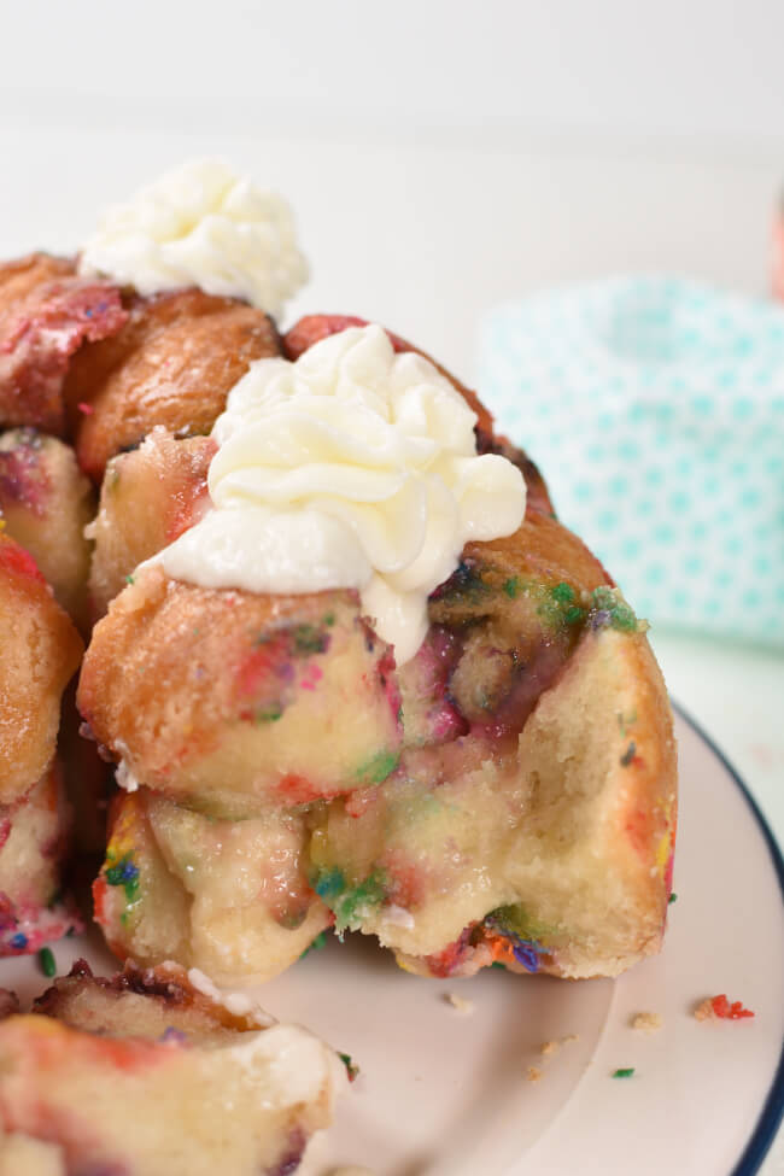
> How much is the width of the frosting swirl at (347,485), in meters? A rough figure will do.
About 0.05 meters, judging by the image.
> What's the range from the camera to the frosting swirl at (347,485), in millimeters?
That's 327 millimeters.
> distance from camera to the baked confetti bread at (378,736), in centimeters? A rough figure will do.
Approximately 33 centimeters.
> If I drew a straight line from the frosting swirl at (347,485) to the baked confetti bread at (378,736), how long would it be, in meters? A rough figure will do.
Approximately 0.04 meters.
